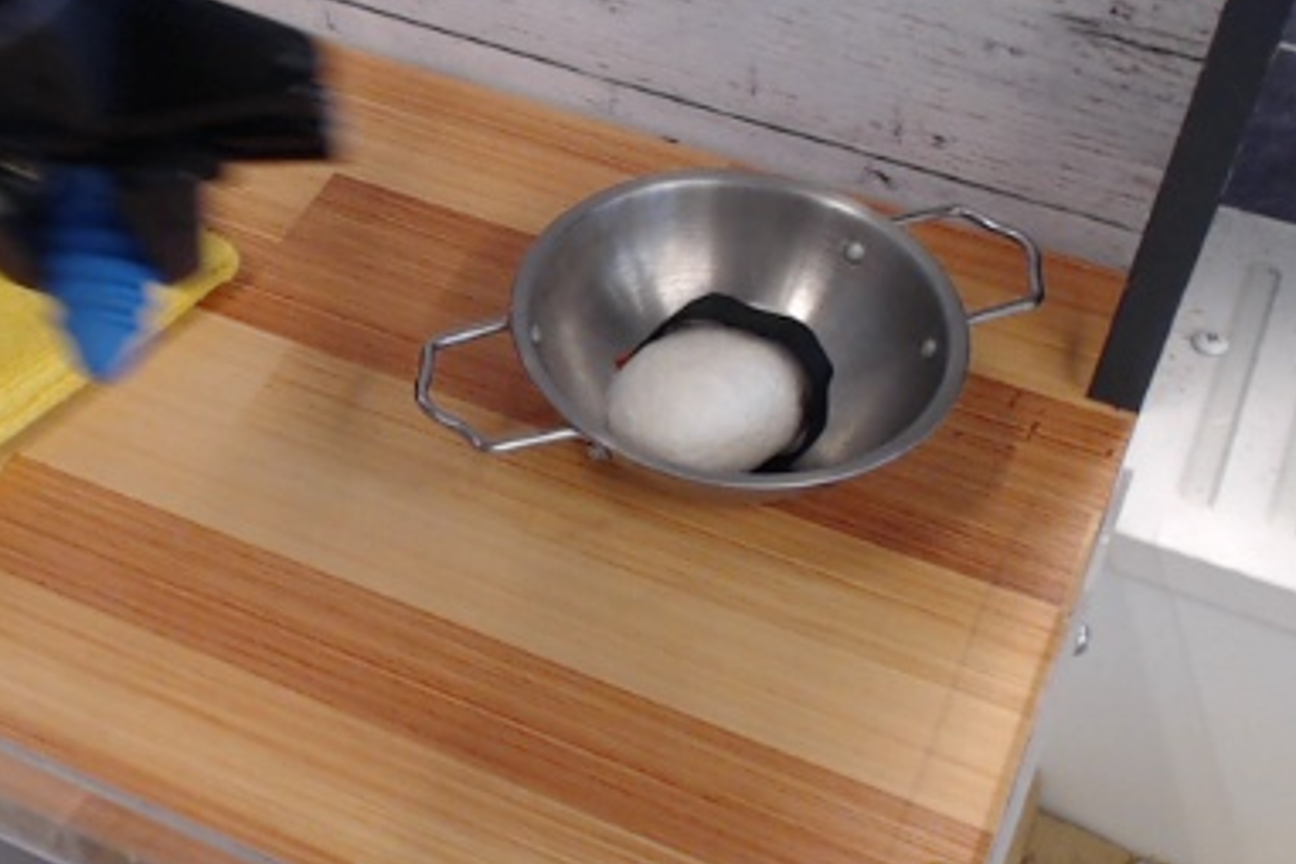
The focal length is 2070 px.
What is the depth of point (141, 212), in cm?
37.6
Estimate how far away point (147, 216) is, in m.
0.377
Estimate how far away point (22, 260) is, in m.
0.401
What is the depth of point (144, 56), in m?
0.352
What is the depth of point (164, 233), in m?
0.385
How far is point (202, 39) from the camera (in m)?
0.351
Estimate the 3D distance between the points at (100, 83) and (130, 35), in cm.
1.0
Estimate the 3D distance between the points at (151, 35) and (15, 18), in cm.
4.8
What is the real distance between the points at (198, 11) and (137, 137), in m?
0.025
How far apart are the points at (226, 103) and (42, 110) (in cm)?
3.1
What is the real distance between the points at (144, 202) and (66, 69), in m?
0.043
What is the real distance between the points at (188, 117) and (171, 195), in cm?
1.6
